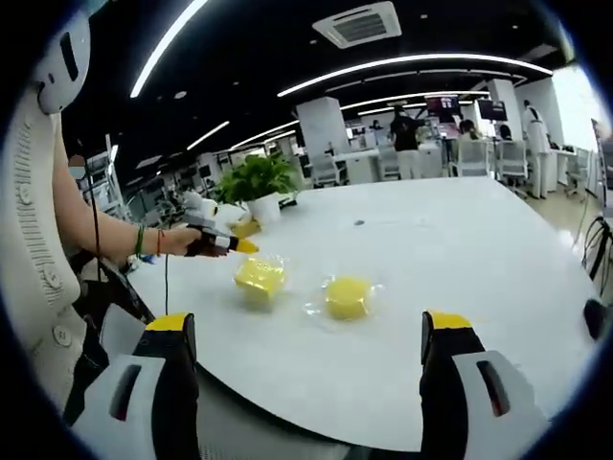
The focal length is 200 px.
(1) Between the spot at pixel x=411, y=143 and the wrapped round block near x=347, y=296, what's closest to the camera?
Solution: the wrapped round block near x=347, y=296
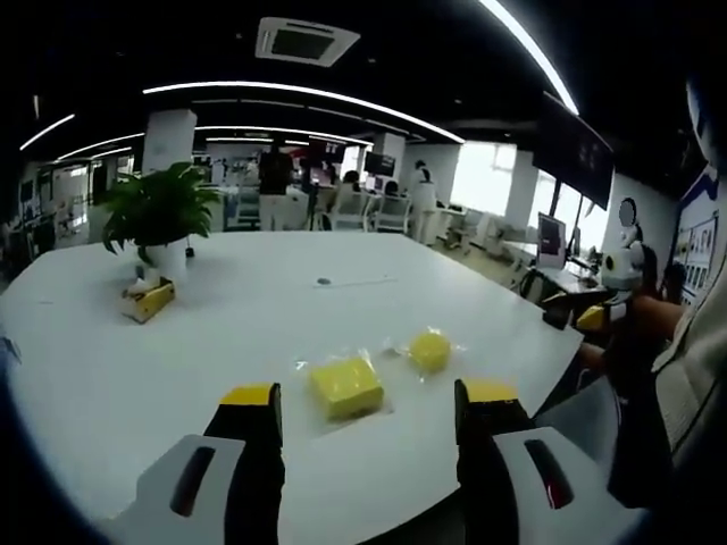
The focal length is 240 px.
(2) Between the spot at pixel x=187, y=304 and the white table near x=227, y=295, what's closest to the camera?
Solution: the spot at pixel x=187, y=304
